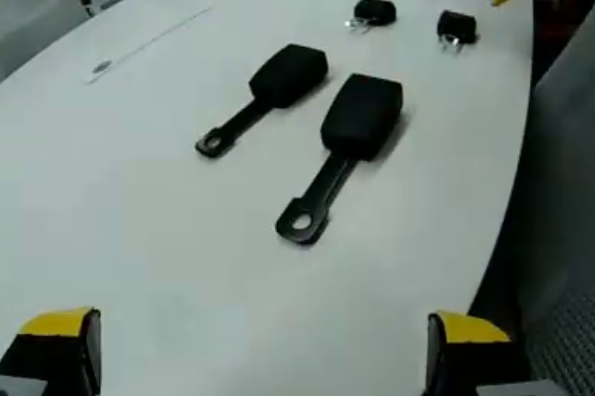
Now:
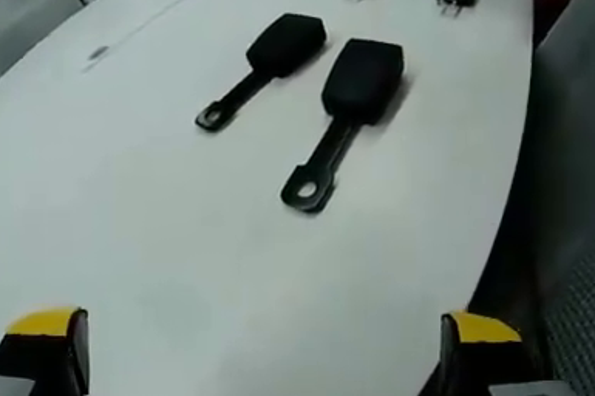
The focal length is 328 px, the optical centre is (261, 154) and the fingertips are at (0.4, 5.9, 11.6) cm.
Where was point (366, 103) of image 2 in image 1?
[364, 139]
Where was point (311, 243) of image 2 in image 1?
[304, 274]
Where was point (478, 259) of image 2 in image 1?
[470, 286]
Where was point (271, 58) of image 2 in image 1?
[272, 88]
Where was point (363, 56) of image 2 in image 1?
[364, 92]
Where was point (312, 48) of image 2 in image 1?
[314, 81]
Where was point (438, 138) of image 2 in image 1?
[432, 175]
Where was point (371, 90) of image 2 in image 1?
[370, 126]
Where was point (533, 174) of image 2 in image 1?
[525, 216]
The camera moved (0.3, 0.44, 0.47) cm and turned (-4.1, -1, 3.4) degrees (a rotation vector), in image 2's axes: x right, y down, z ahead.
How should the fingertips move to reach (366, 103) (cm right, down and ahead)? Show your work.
Same point in image 1: (364, 139)
Lens distortion: small
Without the rotation = (364, 139) rotated by (4.1, 1, -3.4) degrees = (369, 109)
Shift in y = 109 - 103 = 6 px, too small to triangulate
Depth by eye ~ 22.0 cm
Right of the camera ~ 7.3 cm
Down from the camera ~ -3.6 cm
Offset = (right, down, depth) - fingertips = (7.3, -3.6, 22.0) - (0.4, 5.9, 11.6) = (6.9, -9.5, 10.4) cm
Between the fingers? no
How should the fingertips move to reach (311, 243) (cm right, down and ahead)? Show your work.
Same point in image 1: (304, 274)
Lens distortion: small
Without the rotation = (304, 274) rotated by (4.1, 1, -3.4) degrees = (315, 245)
Shift in x = 315 - 311 = 4 px, too small to triangulate
Depth by eye ~ 18.6 cm
Right of the camera ~ 2.9 cm
Down from the camera ~ 5.2 cm
Offset = (right, down, depth) - fingertips = (2.9, 5.2, 18.6) - (0.4, 5.9, 11.6) = (2.5, -0.7, 7.0) cm
Between the fingers? no
